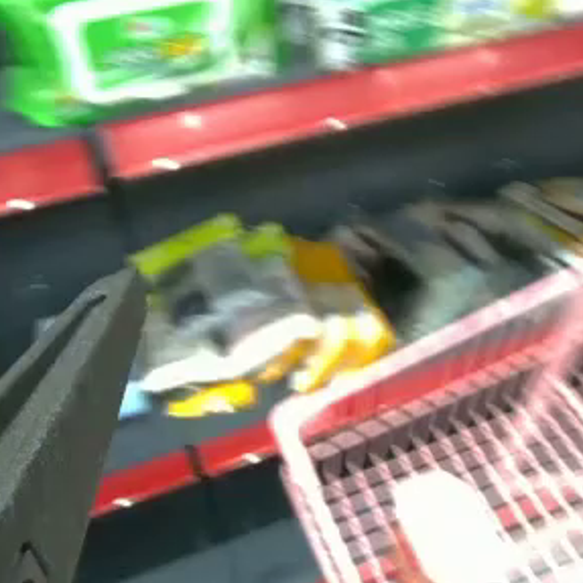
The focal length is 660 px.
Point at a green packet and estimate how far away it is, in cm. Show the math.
Location: (133, 23)
Opposite edges: (7, 37), (273, 37)
Size in the image = 273 - 7 = 266 px
True size ≈ 19.2 cm
Depth = focal length · true size / size in the image = 660 · 19.2 / 266 = 47.6 cm
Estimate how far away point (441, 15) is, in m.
0.561
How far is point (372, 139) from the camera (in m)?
0.963
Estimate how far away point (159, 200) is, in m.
0.894
